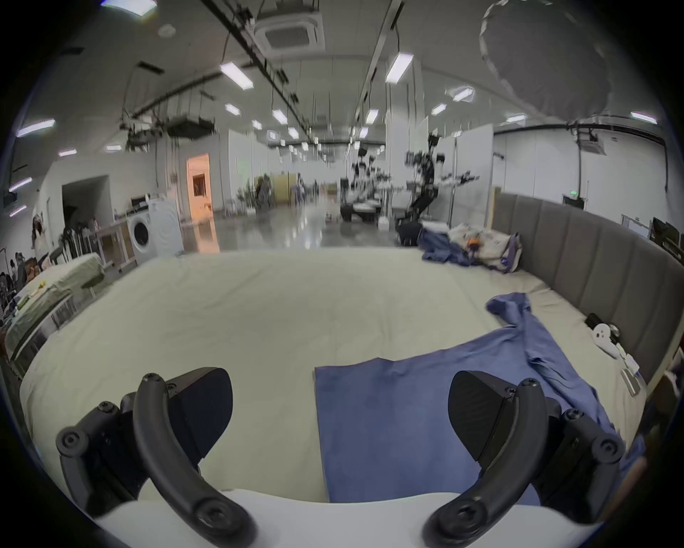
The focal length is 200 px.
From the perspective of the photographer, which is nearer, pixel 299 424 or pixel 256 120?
pixel 299 424

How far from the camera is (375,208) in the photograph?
3.92m

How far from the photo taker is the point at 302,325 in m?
0.42

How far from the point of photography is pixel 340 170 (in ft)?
21.09

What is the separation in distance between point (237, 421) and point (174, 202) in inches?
122.71

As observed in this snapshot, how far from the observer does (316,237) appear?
3066 mm

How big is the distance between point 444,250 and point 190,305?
97.5 centimetres

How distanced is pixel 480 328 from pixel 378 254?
1.749 feet

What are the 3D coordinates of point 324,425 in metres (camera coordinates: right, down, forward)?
(-0.023, 0.197, 0.217)

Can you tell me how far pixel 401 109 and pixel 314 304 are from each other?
21.705ft

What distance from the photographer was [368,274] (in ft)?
2.18

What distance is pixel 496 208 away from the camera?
848 mm

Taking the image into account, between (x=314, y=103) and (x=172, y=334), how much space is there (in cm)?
814.7

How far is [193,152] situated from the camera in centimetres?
483.9

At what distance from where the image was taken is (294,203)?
21.117 ft

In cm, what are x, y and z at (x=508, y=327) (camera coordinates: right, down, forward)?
(39.0, 12.3, 35.9)

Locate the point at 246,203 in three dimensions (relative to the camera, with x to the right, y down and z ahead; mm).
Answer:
(-3063, -2287, 5780)

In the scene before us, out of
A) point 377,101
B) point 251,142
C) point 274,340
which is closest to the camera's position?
point 274,340

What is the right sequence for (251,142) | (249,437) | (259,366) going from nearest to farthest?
(249,437) < (259,366) < (251,142)

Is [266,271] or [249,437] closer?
[249,437]

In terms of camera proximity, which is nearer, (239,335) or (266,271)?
(239,335)

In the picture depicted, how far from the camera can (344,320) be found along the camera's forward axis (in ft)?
1.43

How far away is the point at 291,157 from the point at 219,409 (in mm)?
7603
